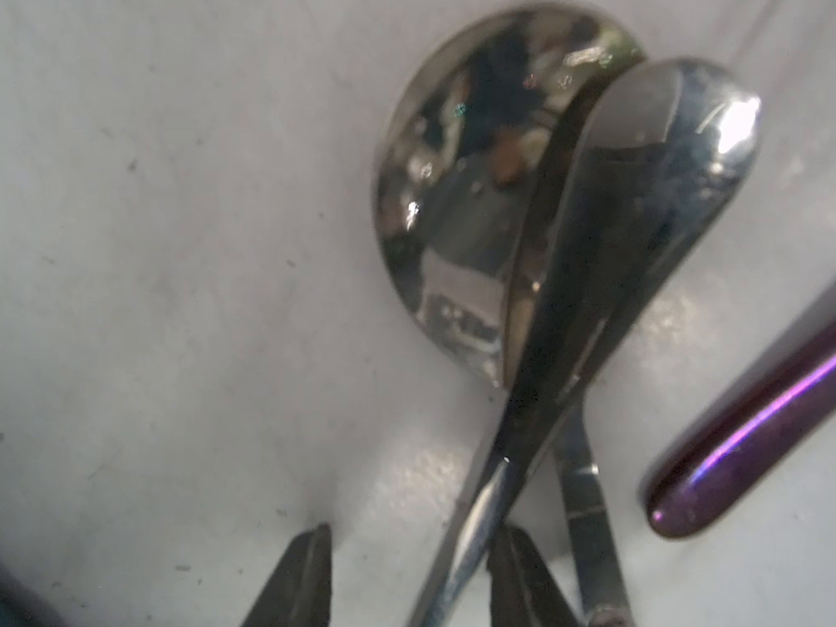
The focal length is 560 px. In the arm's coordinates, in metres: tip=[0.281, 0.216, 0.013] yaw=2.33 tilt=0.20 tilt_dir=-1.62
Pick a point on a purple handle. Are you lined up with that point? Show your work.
Purple handle: pixel (754, 427)
Going straight down, the gripper lands at: (413, 551)
Offset right in the image ≈ 0.049 m
Offset up in the image ≈ 0.030 m
Image right, in the arm's axes = (cos(yaw), sin(yaw)) = (cos(2.33), sin(2.33)) = (-0.688, 0.725)
Image up, in the arm's axes = (-sin(yaw), cos(yaw)) = (-0.725, -0.688)
Move = offset right × image right + offset up × image up = 0.049 × (-0.688, 0.725) + 0.030 × (-0.725, -0.688) = (-0.055, 0.015) m
New position = tip + move = (0.281, 0.216) + (-0.055, 0.015) = (0.226, 0.231) m
Distance to move = √((-0.055)² + 0.015²) = 0.057 m
Lined up (within 0.02 m)? 0.057 ≥ 0.02, so no
